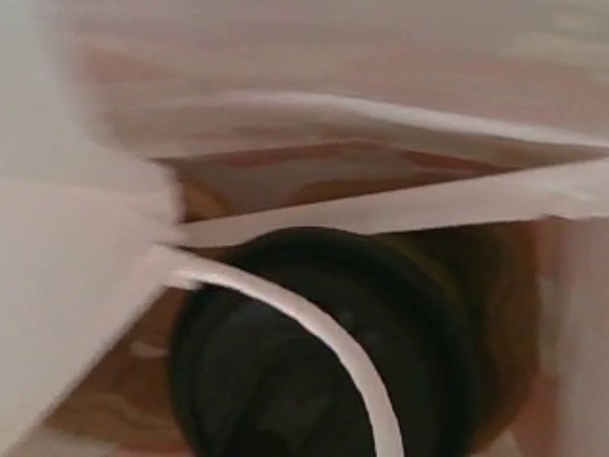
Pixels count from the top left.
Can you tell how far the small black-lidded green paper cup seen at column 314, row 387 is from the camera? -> 197 millimetres.
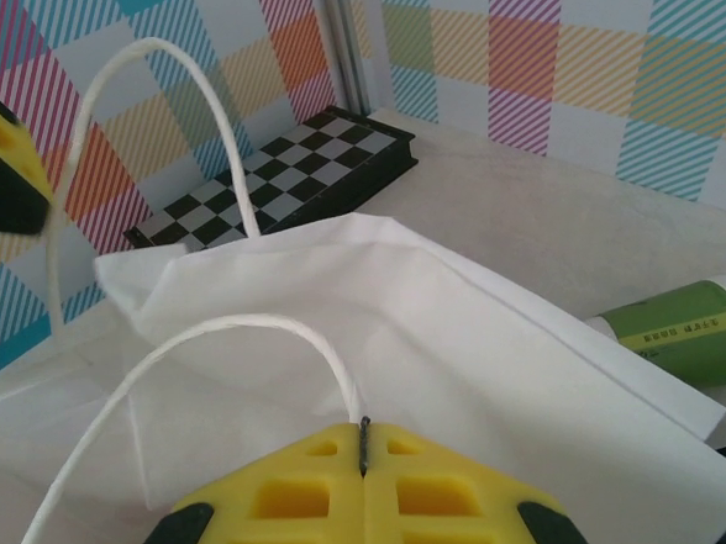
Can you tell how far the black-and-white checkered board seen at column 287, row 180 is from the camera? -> 622 millimetres.
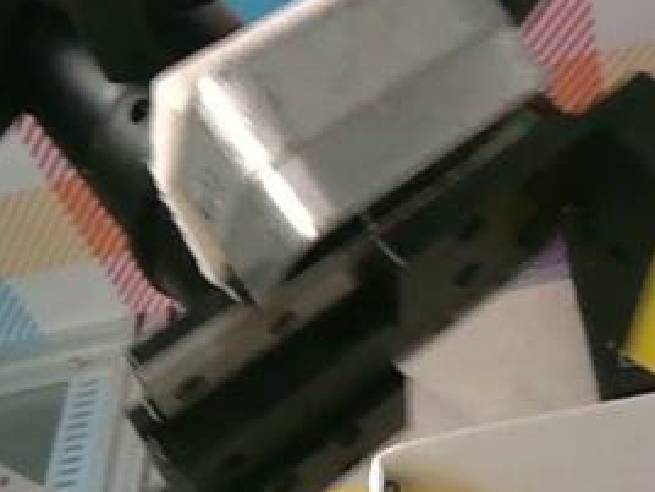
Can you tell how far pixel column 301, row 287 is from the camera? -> 174 millimetres.
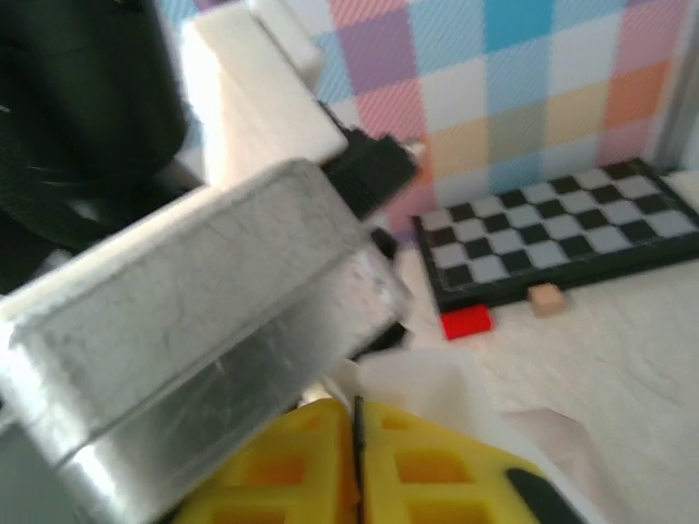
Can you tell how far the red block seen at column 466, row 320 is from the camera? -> 571 millimetres.
